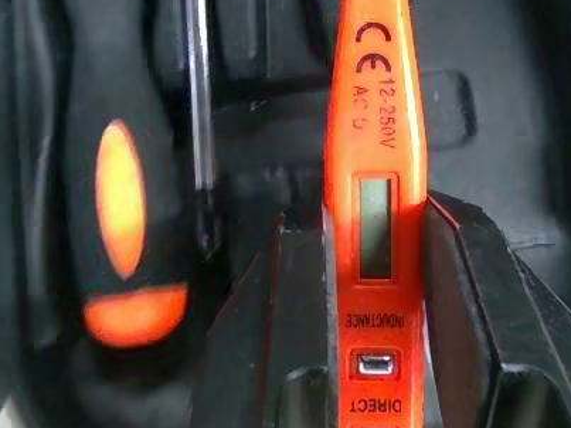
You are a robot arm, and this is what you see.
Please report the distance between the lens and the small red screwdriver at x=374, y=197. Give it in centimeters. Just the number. 8.8
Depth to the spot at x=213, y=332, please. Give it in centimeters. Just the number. 6.8
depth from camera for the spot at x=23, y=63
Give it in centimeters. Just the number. 11.5
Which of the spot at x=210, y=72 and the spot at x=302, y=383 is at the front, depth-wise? spot at x=302, y=383
